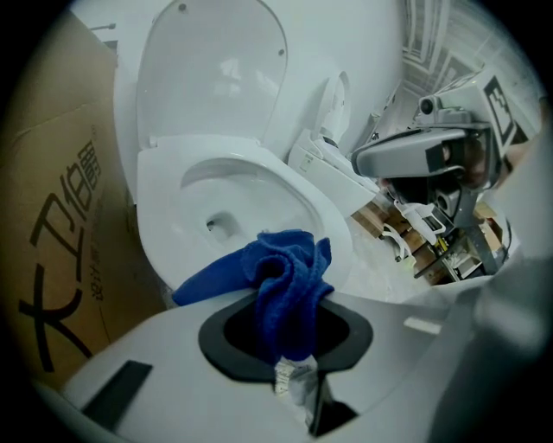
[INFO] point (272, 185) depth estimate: 0.383 m
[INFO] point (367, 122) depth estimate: 1.503 m
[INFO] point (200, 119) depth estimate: 0.233 m
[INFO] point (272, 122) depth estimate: 0.641 m
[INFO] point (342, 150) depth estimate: 1.623 m
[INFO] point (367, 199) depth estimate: 0.724 m
